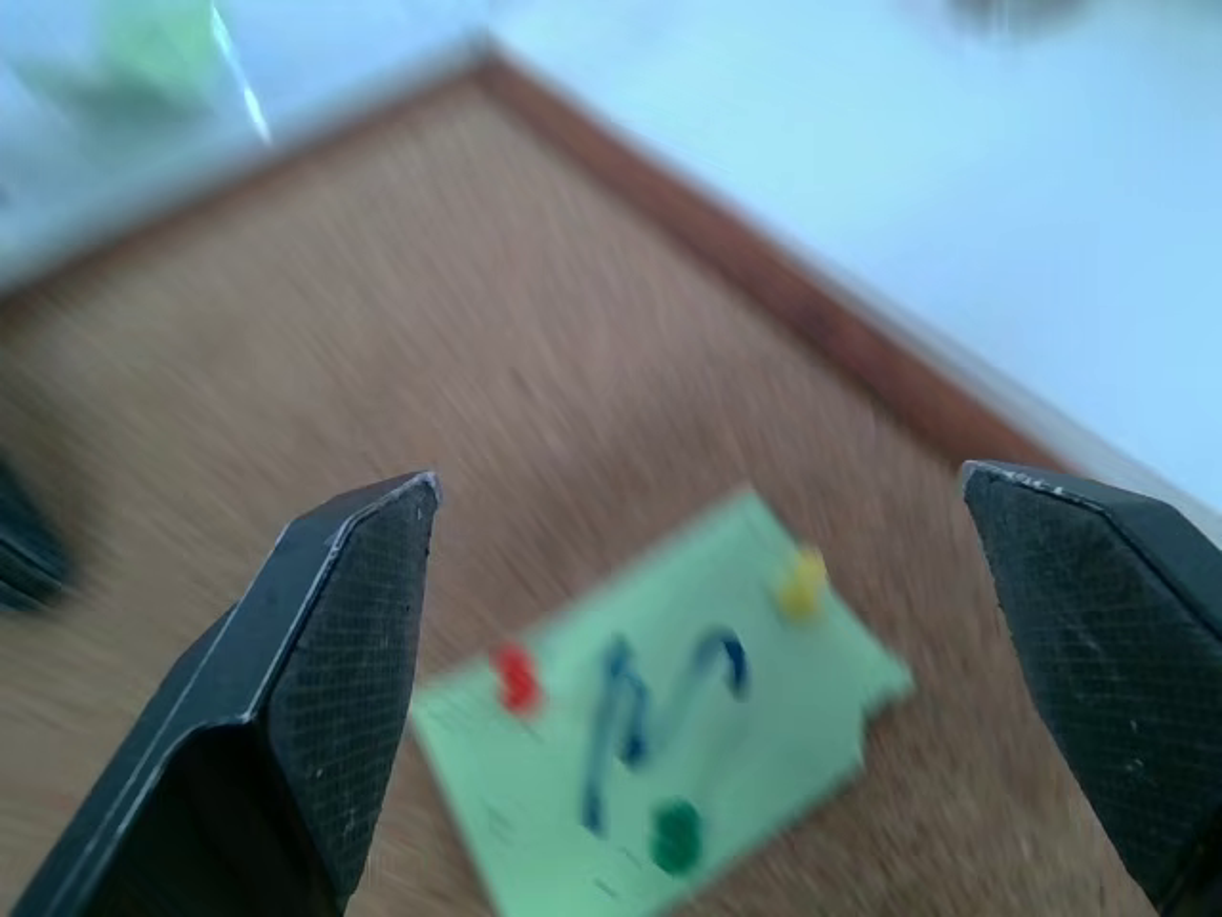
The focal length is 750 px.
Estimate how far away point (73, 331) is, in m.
0.187
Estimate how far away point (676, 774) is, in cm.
12.2
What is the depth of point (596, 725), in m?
0.127
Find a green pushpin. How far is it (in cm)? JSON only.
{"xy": [676, 820], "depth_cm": 11.9}
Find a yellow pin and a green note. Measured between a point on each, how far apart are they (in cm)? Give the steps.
Yellow pin: at (799, 597), depth ≈ 13.7 cm
Green note: at (753, 759), depth ≈ 12.3 cm
Difference in the image plane ≈ 2.7 cm
Depth difference = 13.7 − 12.3 = 1.4 cm
Distance = √(difference in the image plane² + depth difference²) = √(2.7² + 1.4²) = 3.0 cm
